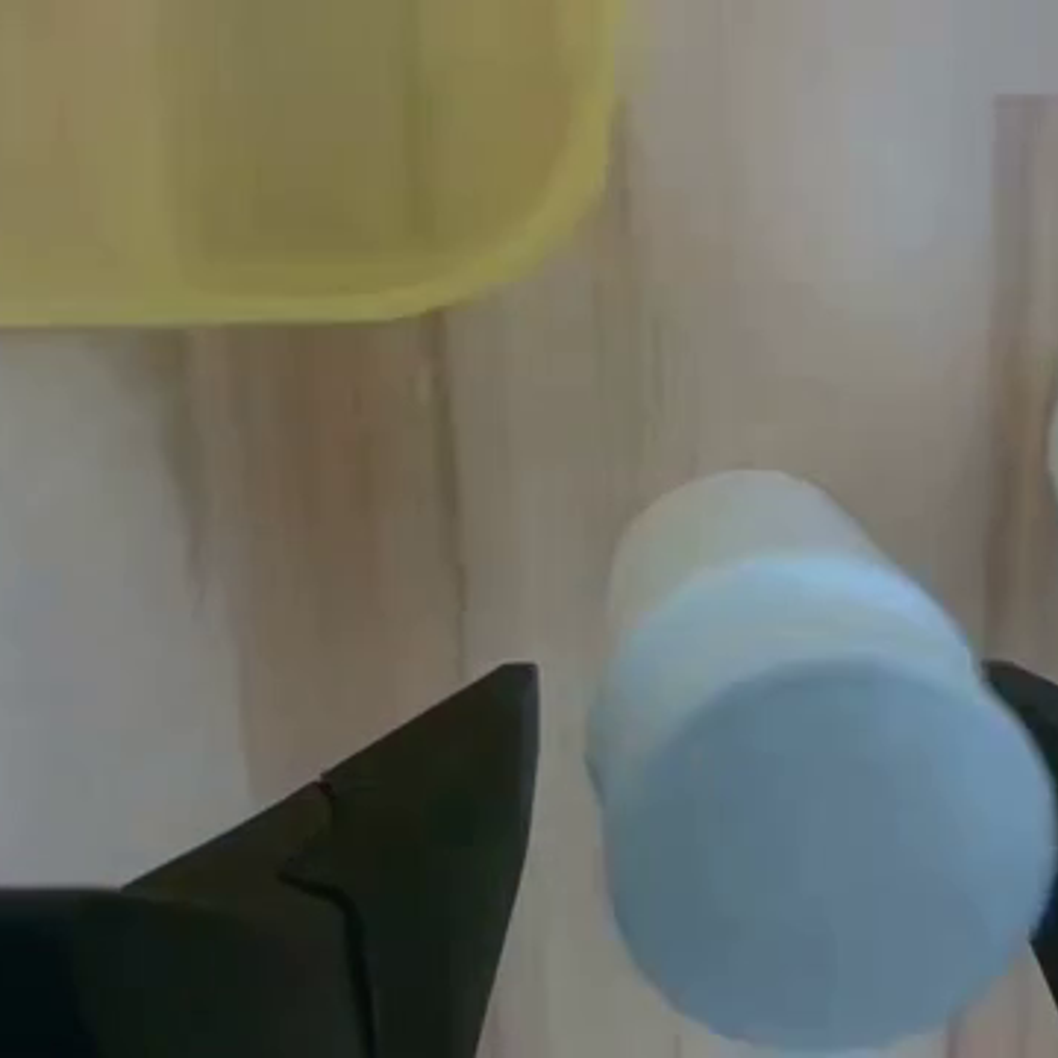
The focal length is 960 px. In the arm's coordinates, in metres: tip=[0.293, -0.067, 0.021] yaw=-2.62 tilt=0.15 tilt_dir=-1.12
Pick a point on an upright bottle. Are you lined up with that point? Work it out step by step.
Upright bottle: at (824, 771)
Where the gripper would land: (759, 699)
Gap right in the picture ≈ 0.001 m
Gap up in the picture ≈ 0.008 m, ignoring height (the point only appears below the landing spot because of the viewpoint)
Picture right, in the arm's axes = (cos(yaw), sin(yaw)) = (cos(-2.62), sin(-2.62)) = (-0.867, -0.498)
Picture up, in the arm's axes = (-sin(yaw), cos(yaw)) = (0.498, -0.867)
Move = gap right * picture right + gap up * picture up = 0.001 * (-0.867, -0.498) + 0.008 * (0.498, -0.867) = (0.003, -0.007) m
Goal = tip + move = (0.293, -0.067) + (0.003, -0.007) = (0.296, -0.074) m
Distance to move = sqrt(0.003^2 + (-0.007)^2) = 0.008 m
Lined up (within 0.02 m)? 0.008 < 0.02, so yes
